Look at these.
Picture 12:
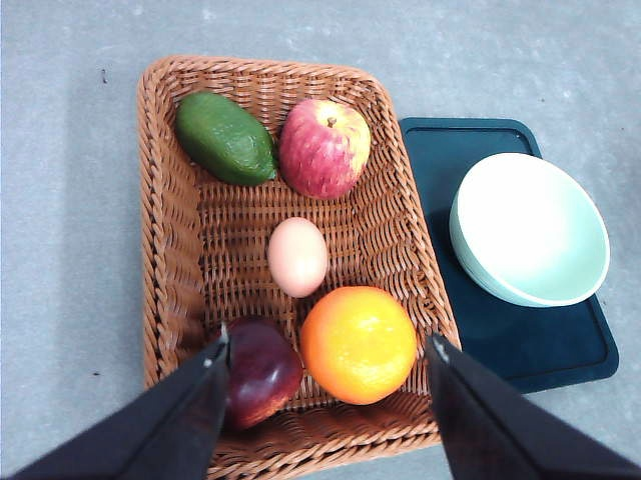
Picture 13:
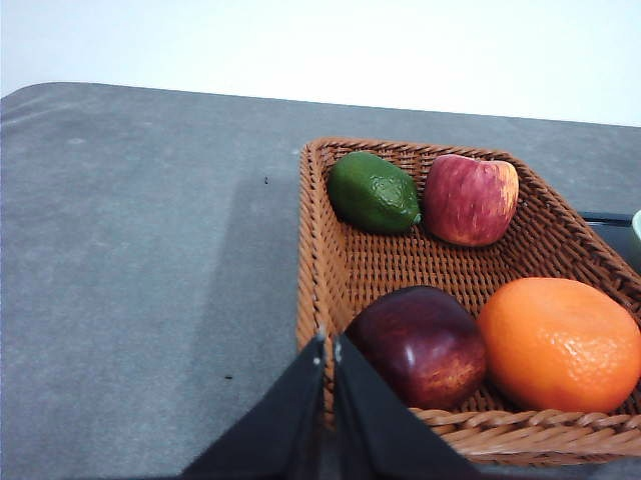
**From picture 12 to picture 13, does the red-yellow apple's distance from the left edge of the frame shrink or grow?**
grow

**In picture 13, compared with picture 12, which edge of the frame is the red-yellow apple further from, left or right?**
left

